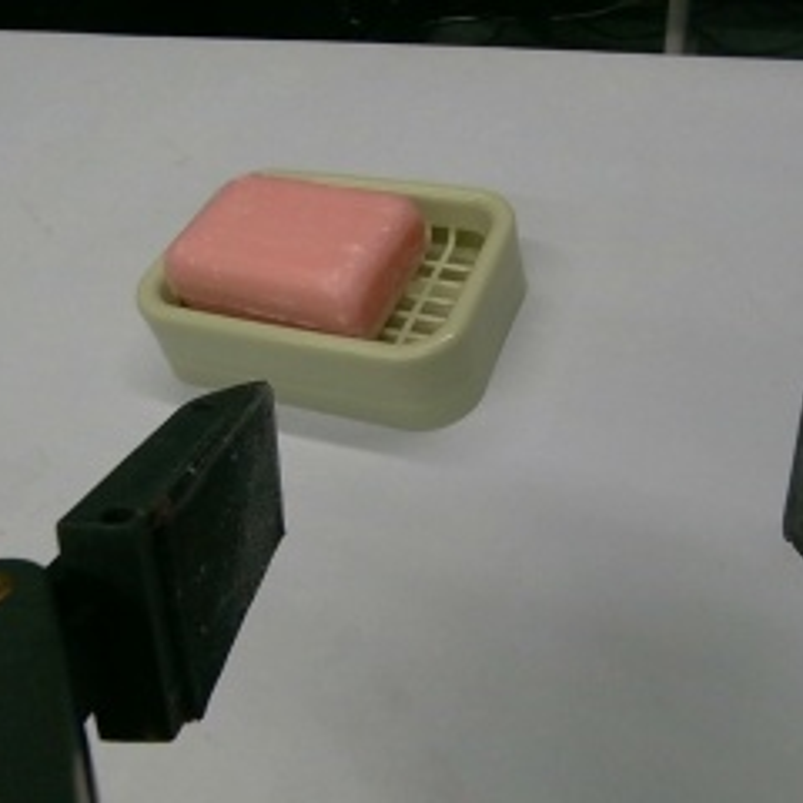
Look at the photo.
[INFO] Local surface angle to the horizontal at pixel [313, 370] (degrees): 85
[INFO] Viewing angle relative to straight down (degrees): 40
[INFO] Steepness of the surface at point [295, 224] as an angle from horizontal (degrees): 3
